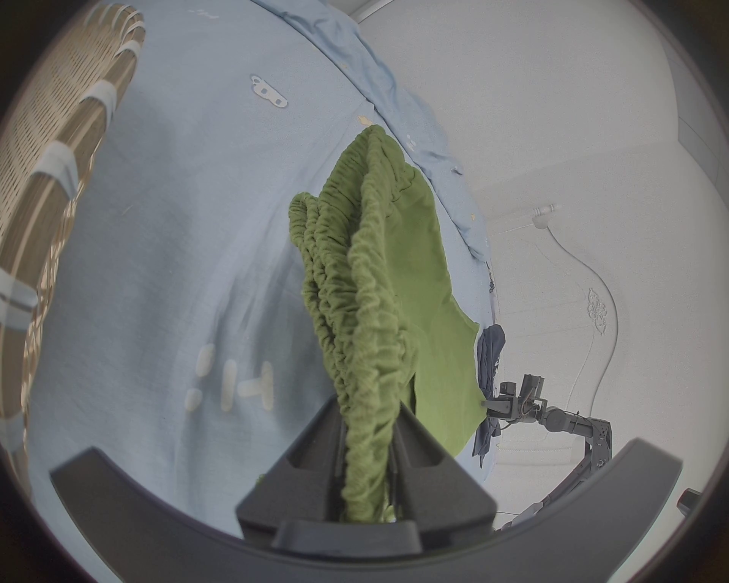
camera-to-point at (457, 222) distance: 600 millimeters
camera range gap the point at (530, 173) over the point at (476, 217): 468 millimeters
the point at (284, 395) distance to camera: 107 millimeters
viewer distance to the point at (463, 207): 584 millimeters
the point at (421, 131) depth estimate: 399 millimeters
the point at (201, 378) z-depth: 75 millimeters
